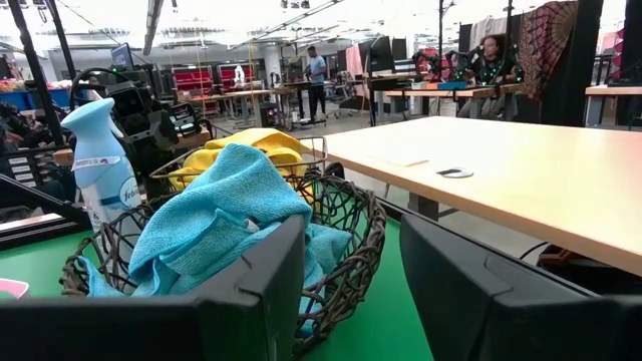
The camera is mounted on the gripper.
The spot at (495, 160) is at a depth of 2.5 feet.
The spot at (38, 186) is at a depth of 6.0 feet.
The camera's distance to the spot at (536, 101) comes out to 11.2 feet.
